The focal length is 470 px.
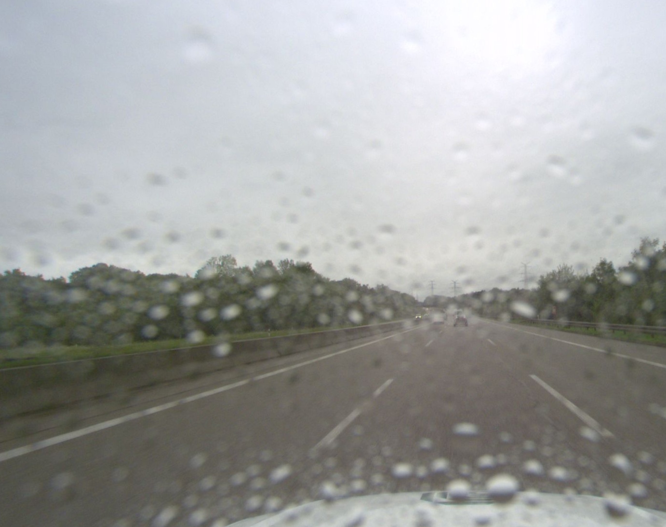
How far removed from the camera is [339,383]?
11.0m

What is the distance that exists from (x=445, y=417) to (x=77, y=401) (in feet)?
23.9

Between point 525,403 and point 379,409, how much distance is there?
2.47m

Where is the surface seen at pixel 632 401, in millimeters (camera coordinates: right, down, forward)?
(5049, 2286, 6812)

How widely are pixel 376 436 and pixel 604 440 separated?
2849 millimetres

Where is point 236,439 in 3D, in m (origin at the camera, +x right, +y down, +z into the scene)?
(-1.15, 2.22, 6.22)

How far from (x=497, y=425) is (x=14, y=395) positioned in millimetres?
8091

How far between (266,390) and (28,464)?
500cm

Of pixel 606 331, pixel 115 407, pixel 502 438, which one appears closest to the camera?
pixel 502 438

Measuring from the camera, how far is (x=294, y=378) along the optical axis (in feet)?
41.0

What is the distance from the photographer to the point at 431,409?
7440 mm

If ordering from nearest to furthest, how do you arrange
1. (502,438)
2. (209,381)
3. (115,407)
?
(502,438) → (115,407) → (209,381)

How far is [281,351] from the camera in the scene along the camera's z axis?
67.1ft

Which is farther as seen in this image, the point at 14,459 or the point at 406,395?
the point at 406,395

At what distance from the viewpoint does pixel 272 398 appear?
9.35 metres

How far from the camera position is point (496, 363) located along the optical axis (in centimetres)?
1372

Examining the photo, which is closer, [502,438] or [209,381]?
[502,438]

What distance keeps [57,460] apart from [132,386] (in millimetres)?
5874

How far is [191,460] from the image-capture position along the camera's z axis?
5550 millimetres

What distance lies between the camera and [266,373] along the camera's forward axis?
1377 cm

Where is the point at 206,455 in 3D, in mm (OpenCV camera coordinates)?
(-1409, 2220, 5803)

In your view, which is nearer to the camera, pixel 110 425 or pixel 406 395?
pixel 110 425

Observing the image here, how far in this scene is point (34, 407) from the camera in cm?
949
